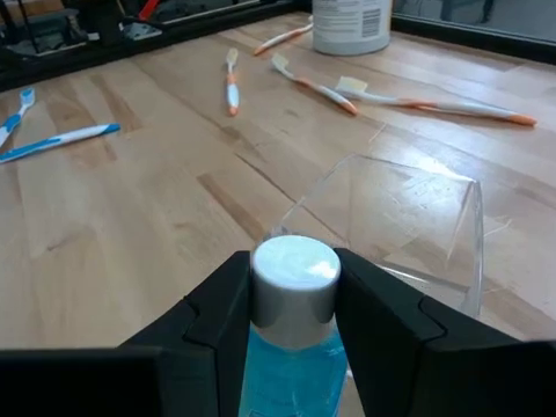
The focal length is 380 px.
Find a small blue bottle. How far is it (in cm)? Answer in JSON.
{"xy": [295, 357], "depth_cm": 9.8}
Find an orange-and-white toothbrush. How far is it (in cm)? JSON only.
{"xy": [352, 87], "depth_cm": 40.1}
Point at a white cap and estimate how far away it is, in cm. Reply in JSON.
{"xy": [295, 262], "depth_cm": 9.5}
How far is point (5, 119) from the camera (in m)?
0.46
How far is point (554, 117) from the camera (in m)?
0.33
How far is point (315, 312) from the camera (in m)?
0.09
